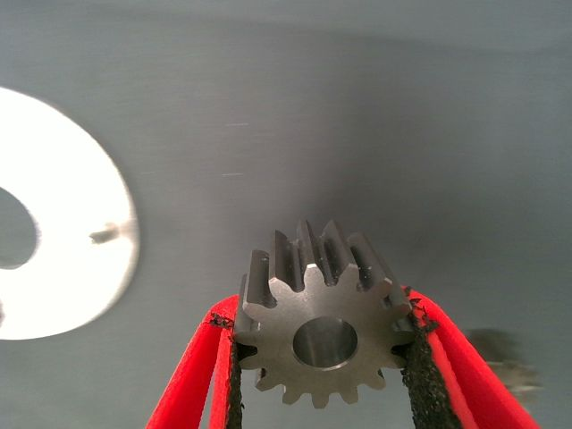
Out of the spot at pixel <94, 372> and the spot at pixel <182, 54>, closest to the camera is the spot at pixel <182, 54>.
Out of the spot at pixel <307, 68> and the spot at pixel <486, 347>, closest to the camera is the spot at pixel <307, 68>.
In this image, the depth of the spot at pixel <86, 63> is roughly 16 centimetres.
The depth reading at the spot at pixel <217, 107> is 17 centimetres.
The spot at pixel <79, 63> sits 16 centimetres from the camera.
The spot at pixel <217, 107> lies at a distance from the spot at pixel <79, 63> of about 7 centimetres.
